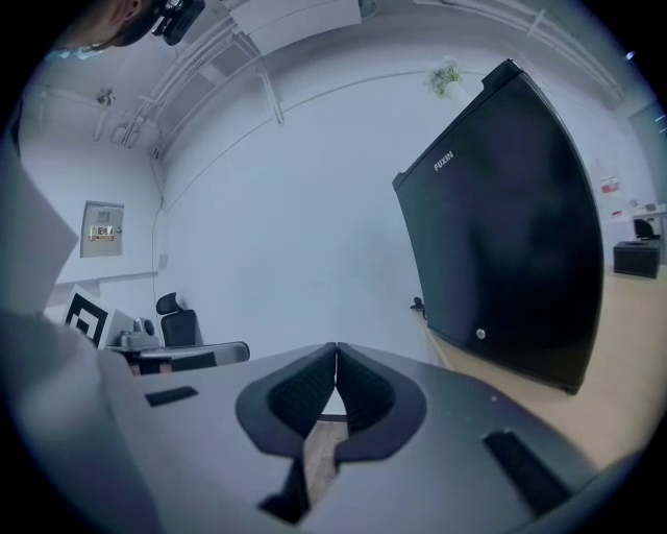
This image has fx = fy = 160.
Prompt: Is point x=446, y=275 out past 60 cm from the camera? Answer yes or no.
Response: no

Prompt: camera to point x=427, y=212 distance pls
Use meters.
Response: 0.335 m

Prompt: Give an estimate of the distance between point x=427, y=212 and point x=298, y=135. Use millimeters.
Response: 930 mm

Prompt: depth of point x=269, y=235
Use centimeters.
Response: 85.1 cm

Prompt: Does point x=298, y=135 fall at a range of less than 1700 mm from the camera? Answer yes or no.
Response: yes

